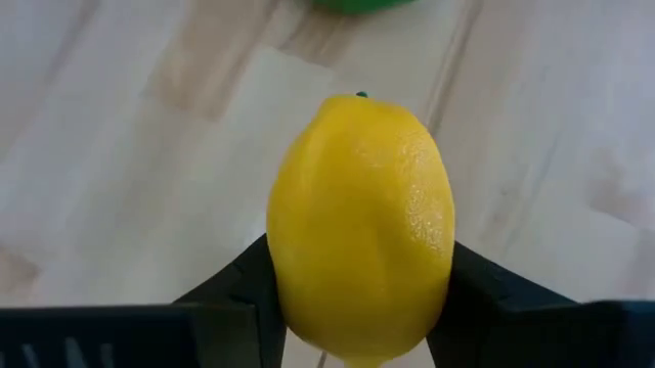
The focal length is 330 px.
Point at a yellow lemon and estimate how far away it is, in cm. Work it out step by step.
Location: (360, 225)
Opposite edges: (267, 222), (453, 242)
Size in pixels = √((453 - 267)² + (242 - 222)²) = 187 px
Real size ≈ 4.3 cm
Distance from the camera = focal length × real size / size in pixels = 330 × 4.3 / 187 = 7.6 cm
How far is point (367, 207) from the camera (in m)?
0.070
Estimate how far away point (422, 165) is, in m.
0.074
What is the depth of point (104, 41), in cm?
17.7
